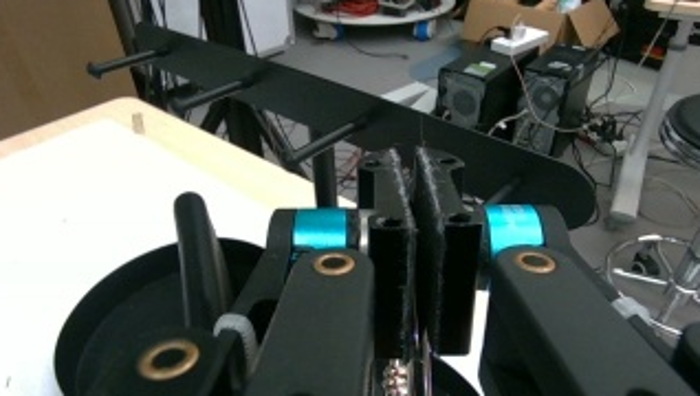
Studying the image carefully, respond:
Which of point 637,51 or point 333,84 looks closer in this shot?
point 333,84

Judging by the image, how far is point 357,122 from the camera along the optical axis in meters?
0.188

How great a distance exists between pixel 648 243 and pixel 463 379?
114.7 centimetres

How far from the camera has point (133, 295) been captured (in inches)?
14.13

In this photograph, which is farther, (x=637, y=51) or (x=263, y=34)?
(x=637, y=51)

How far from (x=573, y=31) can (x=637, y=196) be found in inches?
41.81

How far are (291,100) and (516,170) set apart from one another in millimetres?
103

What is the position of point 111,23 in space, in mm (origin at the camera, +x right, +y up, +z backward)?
(-851, 624, -1757)

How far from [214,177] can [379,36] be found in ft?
8.142

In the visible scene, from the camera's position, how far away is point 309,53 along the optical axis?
8.482 ft

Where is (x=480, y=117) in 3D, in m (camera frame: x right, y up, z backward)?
(0.404, 0.247, -1.469)

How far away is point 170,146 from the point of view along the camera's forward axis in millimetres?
574

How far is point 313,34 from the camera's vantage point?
110.87 inches

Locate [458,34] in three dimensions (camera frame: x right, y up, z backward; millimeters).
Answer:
(628, 940, -2759)

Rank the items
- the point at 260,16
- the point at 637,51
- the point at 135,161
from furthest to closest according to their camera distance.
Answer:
1. the point at 637,51
2. the point at 260,16
3. the point at 135,161

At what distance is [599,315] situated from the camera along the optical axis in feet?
0.198

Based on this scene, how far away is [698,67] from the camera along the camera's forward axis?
4.595 feet

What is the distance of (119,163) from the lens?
52.3 centimetres

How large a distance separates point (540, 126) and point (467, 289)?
158.8 centimetres

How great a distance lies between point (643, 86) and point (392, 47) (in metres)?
1.240

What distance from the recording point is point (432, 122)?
0.171 meters

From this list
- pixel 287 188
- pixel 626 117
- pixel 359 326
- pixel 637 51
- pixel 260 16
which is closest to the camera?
pixel 359 326

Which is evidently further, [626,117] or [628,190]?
[626,117]
